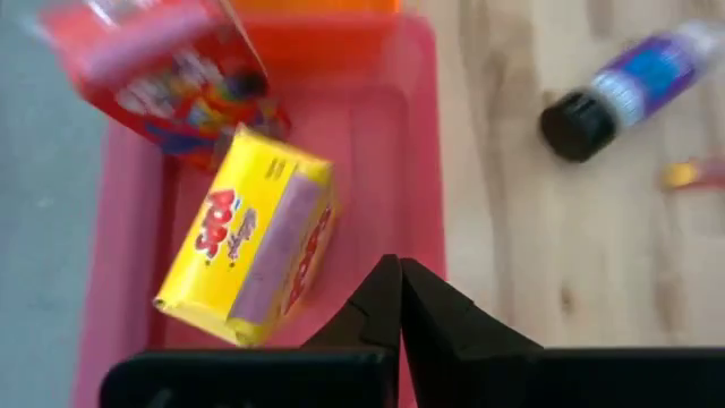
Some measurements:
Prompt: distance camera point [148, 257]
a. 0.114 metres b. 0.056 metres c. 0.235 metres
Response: c. 0.235 metres

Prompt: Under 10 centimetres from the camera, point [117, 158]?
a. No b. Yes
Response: a. No

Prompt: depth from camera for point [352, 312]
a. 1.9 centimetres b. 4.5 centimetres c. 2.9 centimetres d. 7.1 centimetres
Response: d. 7.1 centimetres

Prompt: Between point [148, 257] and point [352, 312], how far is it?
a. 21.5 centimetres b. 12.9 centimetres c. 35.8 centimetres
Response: a. 21.5 centimetres

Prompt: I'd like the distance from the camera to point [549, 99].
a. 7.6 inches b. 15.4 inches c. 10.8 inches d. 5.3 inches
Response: c. 10.8 inches

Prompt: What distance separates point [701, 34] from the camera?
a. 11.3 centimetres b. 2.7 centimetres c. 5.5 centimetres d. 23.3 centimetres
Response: d. 23.3 centimetres

